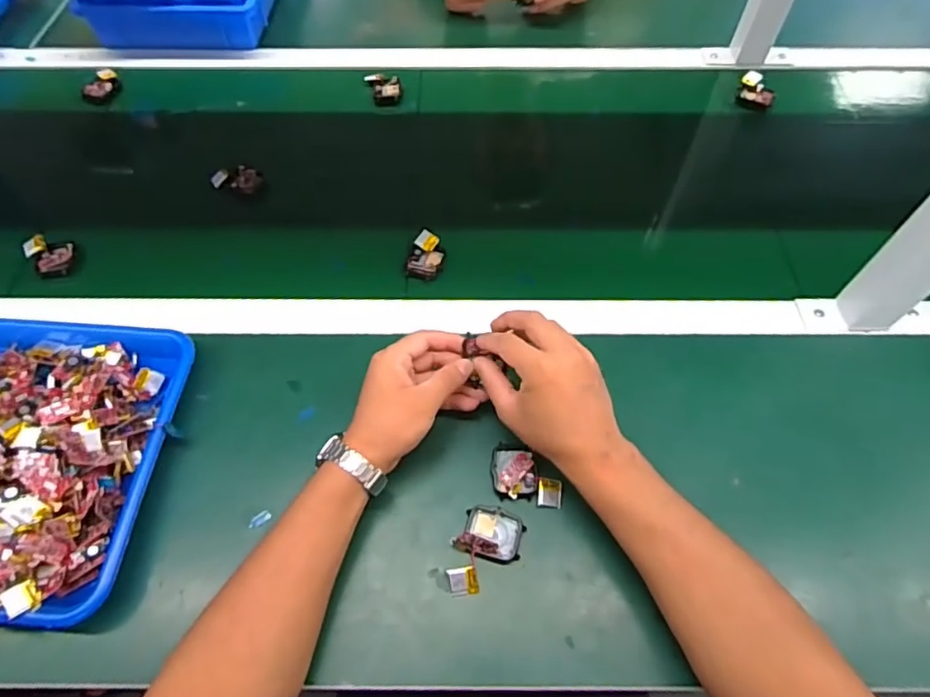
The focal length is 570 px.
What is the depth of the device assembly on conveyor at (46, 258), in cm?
60.7
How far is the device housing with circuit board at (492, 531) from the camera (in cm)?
45.6
